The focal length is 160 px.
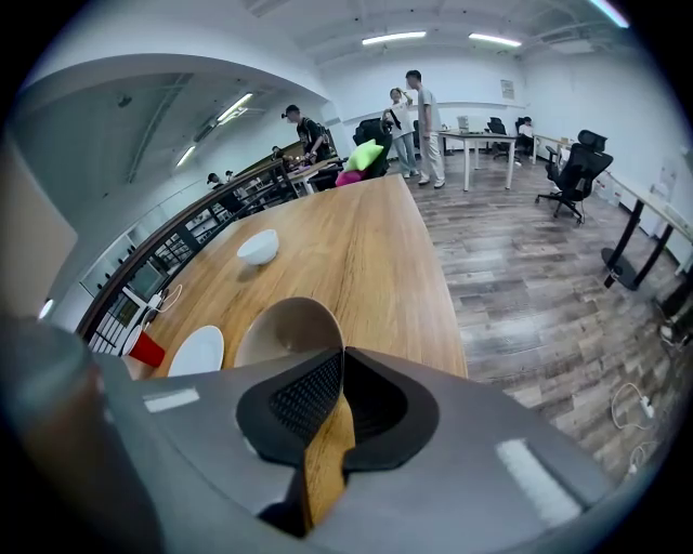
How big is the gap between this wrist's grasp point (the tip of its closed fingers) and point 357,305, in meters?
0.099

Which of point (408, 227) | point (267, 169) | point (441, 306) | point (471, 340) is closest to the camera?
point (441, 306)

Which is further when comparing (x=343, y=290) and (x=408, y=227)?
(x=408, y=227)

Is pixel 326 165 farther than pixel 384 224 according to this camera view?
Yes

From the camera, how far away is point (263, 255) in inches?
12.92

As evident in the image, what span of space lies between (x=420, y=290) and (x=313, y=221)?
0.350 metres

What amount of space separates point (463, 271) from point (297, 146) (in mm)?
5894

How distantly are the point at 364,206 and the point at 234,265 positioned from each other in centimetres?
39.3

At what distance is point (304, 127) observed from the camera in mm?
1994

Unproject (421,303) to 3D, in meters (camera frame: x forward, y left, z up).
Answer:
(0.175, -0.089, -0.038)

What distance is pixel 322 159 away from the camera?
92.33 inches

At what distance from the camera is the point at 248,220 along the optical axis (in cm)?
75.0

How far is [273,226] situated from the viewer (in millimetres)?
525

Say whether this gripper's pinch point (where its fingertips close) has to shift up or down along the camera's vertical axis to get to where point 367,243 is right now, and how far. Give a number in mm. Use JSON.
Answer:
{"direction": "up", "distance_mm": 100}

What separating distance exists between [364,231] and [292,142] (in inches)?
238.87

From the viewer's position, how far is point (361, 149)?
105.4cm

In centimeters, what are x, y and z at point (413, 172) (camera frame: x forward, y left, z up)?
(279.2, -135.2, 193.0)

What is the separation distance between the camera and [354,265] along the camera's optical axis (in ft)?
0.835

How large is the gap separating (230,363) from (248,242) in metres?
0.276

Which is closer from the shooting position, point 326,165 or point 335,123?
point 326,165

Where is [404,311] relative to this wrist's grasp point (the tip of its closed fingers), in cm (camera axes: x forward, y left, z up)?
(7.0, -7.5, 0.6)

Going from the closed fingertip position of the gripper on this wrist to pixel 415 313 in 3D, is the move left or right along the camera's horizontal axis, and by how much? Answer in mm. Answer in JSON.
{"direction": "right", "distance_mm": 86}

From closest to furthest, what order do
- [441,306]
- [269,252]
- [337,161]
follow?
[441,306]
[269,252]
[337,161]

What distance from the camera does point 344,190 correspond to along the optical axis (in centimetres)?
56.8

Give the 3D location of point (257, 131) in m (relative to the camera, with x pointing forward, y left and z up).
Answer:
(4.014, 2.882, 4.599)

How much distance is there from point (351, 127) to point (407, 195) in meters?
5.435

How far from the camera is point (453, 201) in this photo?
70.84 inches
